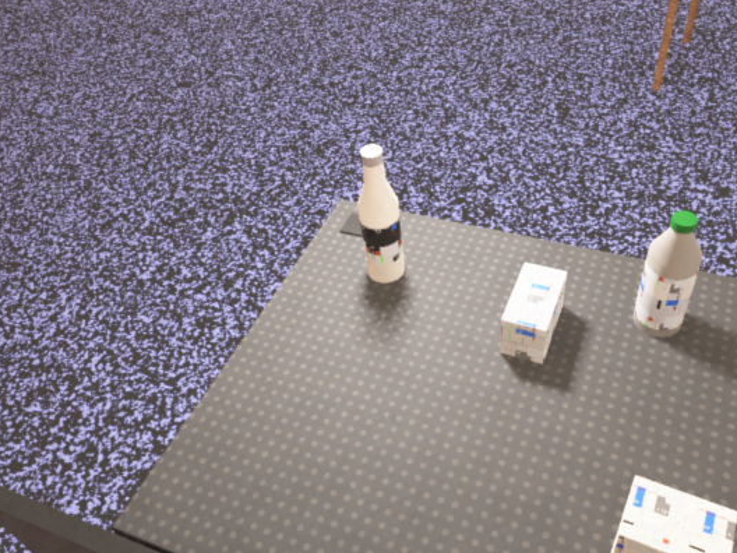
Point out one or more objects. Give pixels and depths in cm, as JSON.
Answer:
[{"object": "bottle", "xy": [669, 278], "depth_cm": 91.0}]

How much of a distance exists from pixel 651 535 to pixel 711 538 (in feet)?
0.168

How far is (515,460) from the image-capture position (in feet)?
2.886

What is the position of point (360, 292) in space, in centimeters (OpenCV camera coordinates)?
(-1.2, 2.5, 111.4)

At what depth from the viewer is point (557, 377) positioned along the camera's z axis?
3.149 ft

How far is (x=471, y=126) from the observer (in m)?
2.512

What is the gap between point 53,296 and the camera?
6.935 feet

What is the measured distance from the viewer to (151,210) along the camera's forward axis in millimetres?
2361

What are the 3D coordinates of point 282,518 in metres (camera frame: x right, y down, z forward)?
(-0.104, 0.293, 0.859)

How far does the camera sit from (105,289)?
83.12 inches

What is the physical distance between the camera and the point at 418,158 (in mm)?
2409

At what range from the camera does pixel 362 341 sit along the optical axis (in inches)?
41.07
